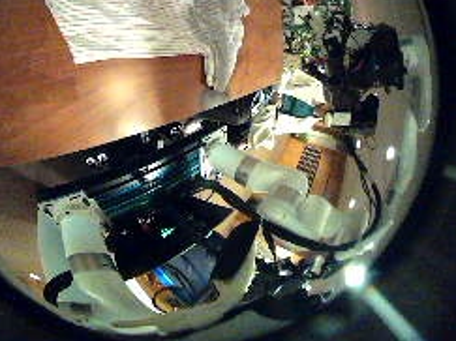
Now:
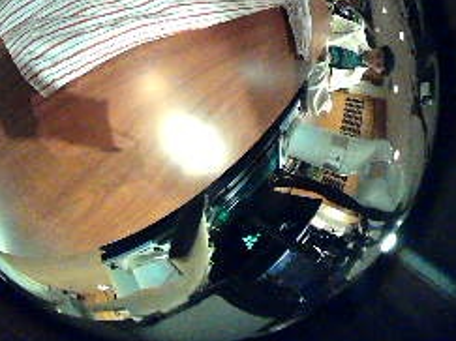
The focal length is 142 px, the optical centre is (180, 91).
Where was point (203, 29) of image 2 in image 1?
[140, 58]
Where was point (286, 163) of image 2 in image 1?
[207, 172]
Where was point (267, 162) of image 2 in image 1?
[187, 162]
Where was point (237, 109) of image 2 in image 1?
[150, 99]
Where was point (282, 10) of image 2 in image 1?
[203, 56]
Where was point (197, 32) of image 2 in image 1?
[137, 59]
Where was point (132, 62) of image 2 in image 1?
[107, 63]
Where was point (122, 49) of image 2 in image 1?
[106, 58]
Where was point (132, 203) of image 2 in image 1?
[85, 125]
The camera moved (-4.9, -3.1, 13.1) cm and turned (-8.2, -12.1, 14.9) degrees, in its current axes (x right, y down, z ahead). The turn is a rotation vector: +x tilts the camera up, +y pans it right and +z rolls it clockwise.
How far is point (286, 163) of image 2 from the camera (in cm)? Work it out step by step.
Same point in image 1: (207, 172)
Lens distortion: too large to triangulate
Depth ≈ 33.2 cm
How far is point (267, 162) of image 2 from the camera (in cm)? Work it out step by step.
Same point in image 1: (187, 162)
Lens distortion: too large to triangulate
Depth ≈ 28.2 cm
